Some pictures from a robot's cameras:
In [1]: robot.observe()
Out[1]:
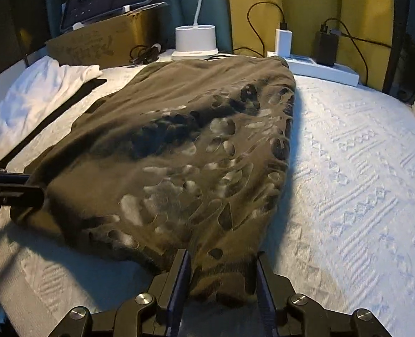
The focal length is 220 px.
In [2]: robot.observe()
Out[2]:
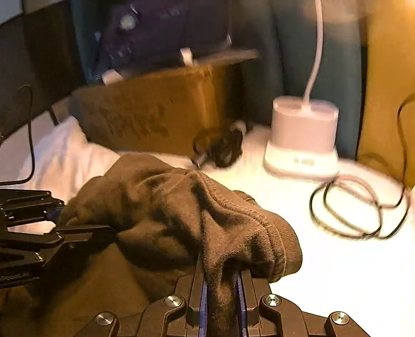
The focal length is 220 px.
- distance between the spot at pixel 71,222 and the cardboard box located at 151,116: 191 mm.
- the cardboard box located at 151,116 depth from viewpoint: 304 mm.
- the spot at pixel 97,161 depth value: 284 mm.
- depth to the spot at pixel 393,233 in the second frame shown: 164 mm.
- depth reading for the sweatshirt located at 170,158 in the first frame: 177 mm.
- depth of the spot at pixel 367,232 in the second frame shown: 177 mm.
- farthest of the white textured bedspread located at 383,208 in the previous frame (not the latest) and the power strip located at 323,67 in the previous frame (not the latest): The power strip.
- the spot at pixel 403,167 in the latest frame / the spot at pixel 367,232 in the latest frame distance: 126 mm.
